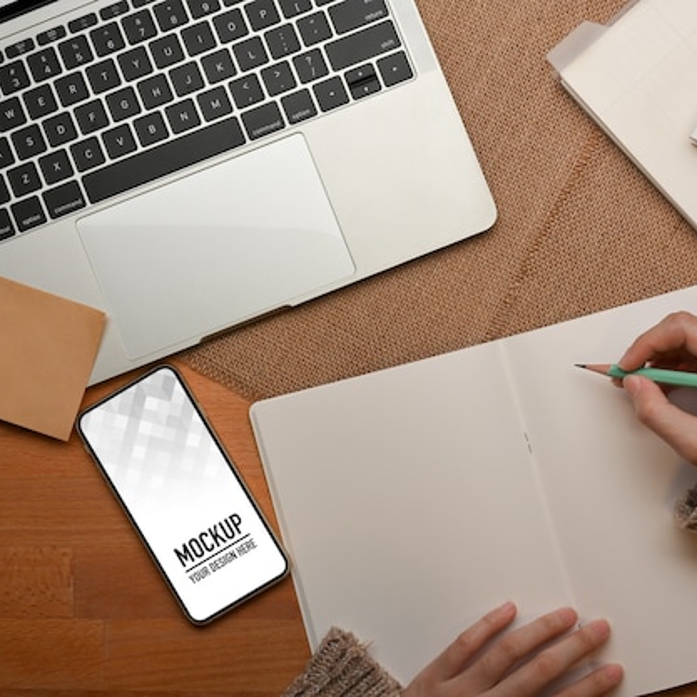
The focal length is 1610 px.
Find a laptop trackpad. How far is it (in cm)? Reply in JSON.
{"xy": [214, 246], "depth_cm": 89.2}
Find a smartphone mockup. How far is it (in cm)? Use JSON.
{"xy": [181, 493], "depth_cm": 90.5}
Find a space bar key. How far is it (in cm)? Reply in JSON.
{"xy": [162, 159], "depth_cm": 89.0}
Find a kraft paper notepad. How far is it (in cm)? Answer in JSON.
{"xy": [24, 356], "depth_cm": 90.2}
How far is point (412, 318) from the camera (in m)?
0.910
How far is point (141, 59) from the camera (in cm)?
89.2
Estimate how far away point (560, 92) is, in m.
0.914
